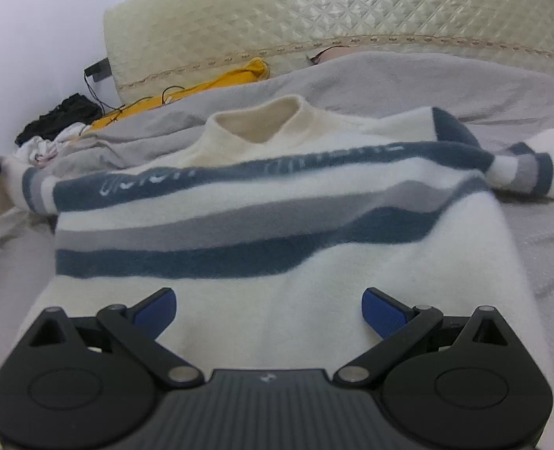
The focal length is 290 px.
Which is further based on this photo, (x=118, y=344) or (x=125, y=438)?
(x=118, y=344)

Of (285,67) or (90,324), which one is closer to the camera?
(90,324)

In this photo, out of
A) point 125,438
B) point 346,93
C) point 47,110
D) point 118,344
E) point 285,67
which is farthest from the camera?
point 47,110

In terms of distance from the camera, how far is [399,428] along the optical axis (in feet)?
0.136

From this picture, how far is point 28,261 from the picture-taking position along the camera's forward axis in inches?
12.13

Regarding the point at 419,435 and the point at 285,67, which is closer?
the point at 419,435

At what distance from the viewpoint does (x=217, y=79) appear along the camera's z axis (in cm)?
68.8

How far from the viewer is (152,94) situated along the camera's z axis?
0.844 m

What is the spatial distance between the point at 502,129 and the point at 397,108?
194 millimetres

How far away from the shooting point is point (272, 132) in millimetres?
403

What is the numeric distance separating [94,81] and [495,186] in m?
1.354

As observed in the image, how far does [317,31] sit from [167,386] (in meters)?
0.844

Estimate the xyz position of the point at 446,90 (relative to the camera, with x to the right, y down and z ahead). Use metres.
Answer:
(0.313, -0.245, 0.428)

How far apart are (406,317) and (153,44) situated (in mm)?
1011

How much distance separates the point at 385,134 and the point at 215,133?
23.3cm

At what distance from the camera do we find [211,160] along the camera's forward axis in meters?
0.372

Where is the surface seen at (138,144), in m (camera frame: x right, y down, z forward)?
(-0.266, -0.156, 0.503)

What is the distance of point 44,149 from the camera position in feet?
2.601

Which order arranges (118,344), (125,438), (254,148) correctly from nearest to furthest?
(125,438)
(118,344)
(254,148)

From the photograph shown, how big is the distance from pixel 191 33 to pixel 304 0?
1.148 feet

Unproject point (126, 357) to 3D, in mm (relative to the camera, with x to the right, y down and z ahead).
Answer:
(-39, 35, 63)

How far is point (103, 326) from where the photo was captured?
70 mm

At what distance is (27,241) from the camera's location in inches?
13.46
